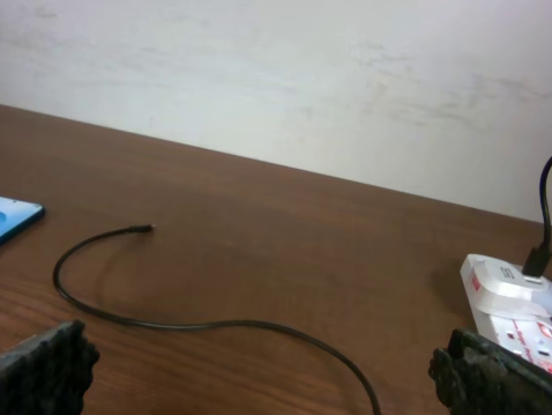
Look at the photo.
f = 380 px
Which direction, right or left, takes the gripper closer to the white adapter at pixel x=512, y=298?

Right

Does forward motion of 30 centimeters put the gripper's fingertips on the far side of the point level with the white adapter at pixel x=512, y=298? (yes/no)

Yes

